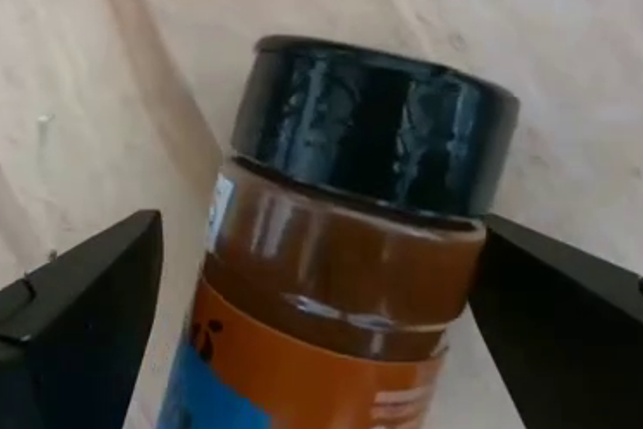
Distance from the fingertips to the spice jar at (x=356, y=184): thirty-six millimetres.
In the wrist camera view, aligning the jaws with the black lid takes a move of six millimetres to the right and thirty millimetres up.
